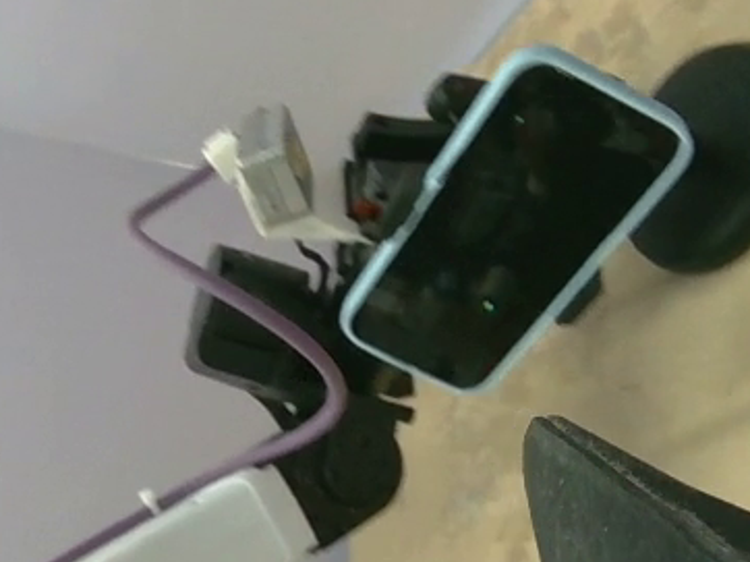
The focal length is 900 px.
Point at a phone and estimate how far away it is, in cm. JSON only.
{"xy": [558, 164], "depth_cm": 33.2}
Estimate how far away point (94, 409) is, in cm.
84.2
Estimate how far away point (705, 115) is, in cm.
42.7
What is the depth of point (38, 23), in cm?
75.4
